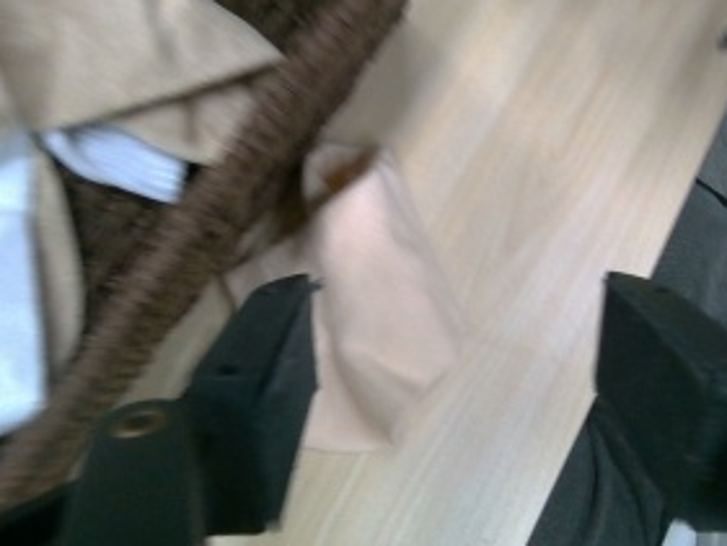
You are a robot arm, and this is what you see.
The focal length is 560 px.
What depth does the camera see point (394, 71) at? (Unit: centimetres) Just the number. 24.9
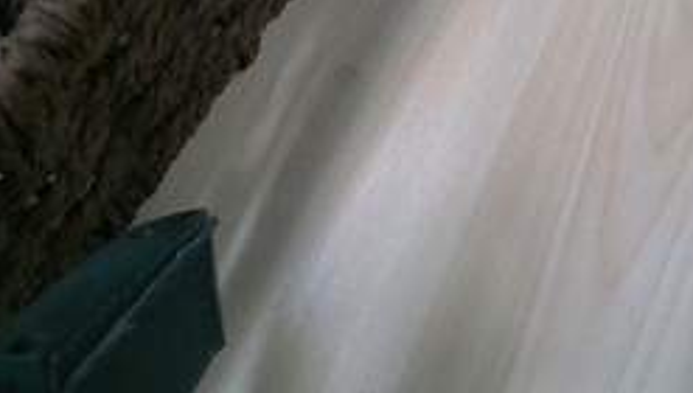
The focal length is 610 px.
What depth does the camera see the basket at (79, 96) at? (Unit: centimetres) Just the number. 10.1
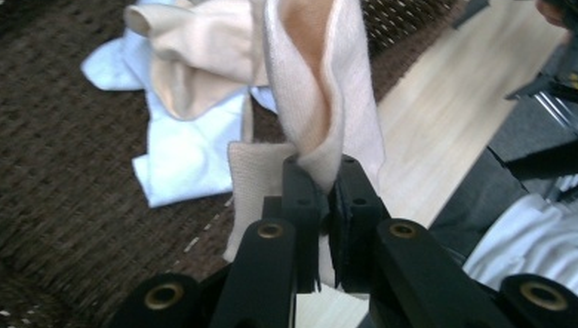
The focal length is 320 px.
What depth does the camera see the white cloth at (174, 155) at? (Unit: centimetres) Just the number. 27.1
